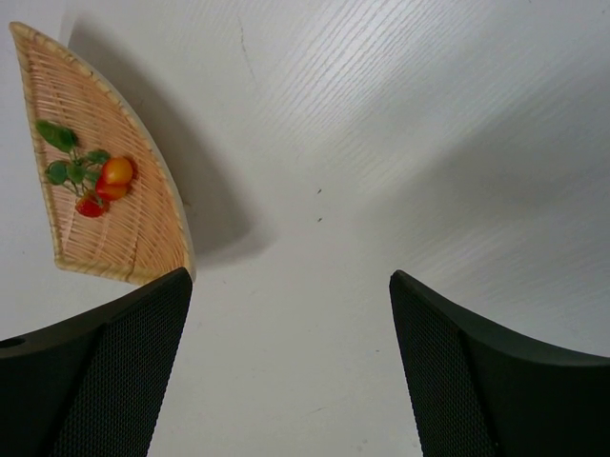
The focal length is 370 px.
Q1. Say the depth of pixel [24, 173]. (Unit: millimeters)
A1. 417 millimeters

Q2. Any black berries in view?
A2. no

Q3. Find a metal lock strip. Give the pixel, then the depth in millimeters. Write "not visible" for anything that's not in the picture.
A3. not visible

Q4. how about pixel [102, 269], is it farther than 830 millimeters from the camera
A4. no

